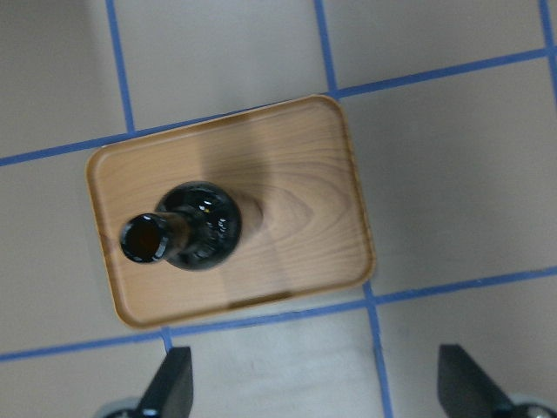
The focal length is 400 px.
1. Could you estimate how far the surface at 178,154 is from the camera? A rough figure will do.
19 inches
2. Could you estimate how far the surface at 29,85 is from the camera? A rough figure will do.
19 inches
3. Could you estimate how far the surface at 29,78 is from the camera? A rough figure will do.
19 inches
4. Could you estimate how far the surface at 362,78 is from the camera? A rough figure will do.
18 inches
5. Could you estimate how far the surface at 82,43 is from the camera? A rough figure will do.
19 inches
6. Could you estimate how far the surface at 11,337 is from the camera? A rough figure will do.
20 inches
